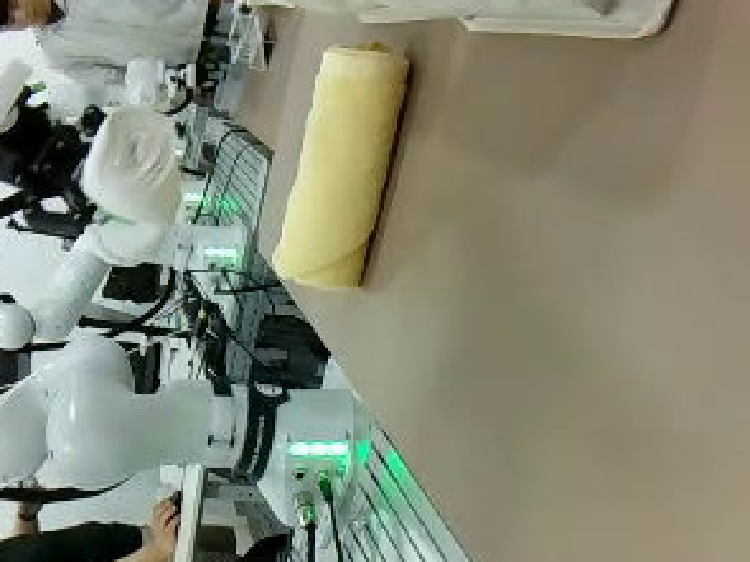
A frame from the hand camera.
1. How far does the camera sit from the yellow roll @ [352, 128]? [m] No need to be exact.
0.76 metres or so.
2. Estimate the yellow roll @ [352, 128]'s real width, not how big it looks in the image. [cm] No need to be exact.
Just about 8 centimetres.
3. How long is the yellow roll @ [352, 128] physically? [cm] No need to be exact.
I'd guess 21 centimetres.
